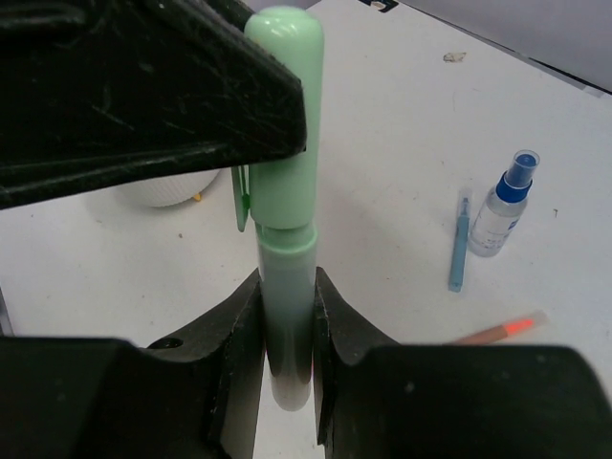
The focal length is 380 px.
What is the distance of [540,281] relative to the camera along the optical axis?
0.349m

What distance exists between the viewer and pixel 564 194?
39.0 centimetres

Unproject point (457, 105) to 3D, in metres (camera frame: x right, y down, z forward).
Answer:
(0.193, -0.165, 0.474)

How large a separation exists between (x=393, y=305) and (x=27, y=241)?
1.516ft

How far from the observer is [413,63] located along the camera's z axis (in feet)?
1.727

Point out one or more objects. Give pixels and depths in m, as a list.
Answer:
- light green marker (284,191): 0.081 m

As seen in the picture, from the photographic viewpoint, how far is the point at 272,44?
6.3 cm

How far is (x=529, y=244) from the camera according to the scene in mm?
369

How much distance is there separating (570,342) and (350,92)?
38.9 centimetres

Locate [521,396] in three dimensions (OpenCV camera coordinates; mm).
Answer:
(19, 14, 32)

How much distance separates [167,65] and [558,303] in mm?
387

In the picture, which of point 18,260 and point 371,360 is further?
point 18,260

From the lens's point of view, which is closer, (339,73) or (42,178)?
(42,178)

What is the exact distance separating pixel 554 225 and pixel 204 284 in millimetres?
368

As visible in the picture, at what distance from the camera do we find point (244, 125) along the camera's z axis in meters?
0.063

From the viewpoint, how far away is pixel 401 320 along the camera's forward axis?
35.2 centimetres

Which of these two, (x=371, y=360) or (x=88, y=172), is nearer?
(x=371, y=360)

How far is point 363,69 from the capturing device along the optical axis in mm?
536
